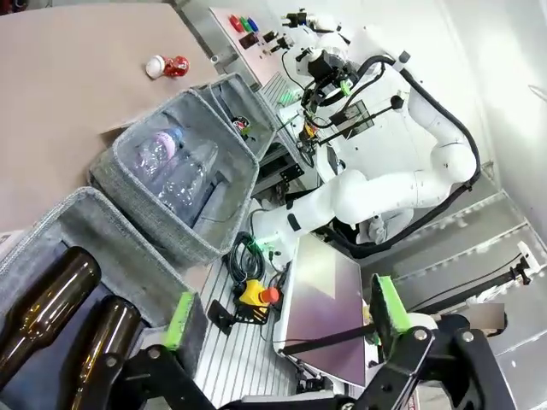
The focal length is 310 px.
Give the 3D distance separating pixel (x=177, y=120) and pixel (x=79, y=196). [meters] 0.350 m
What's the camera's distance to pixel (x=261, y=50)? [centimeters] 216.1 cm
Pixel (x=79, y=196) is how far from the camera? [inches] 11.4 in
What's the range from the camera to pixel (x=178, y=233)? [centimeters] 39.7 cm
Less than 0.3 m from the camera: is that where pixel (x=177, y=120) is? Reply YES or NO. NO
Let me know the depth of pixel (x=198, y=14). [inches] 111.2 in
